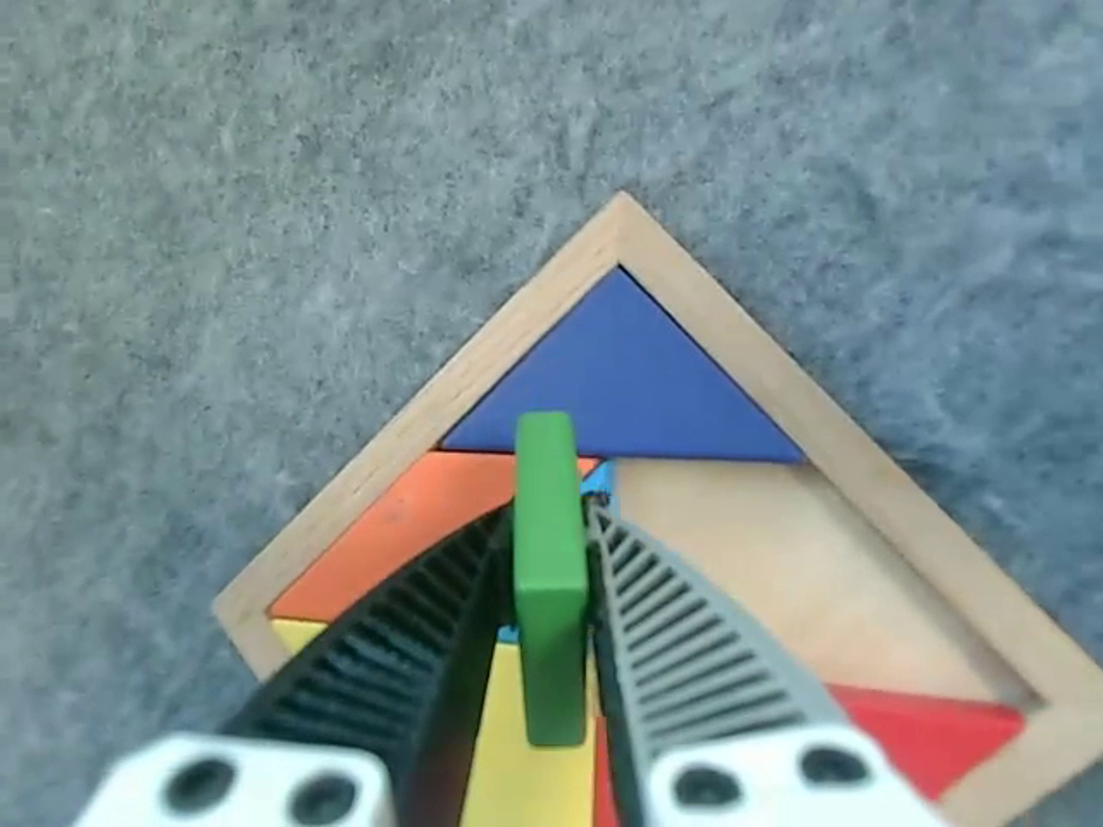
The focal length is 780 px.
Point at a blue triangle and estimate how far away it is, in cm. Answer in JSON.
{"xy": [641, 391], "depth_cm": 14.0}
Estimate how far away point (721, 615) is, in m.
0.098
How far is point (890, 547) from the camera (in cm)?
13.4
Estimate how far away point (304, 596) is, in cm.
15.7
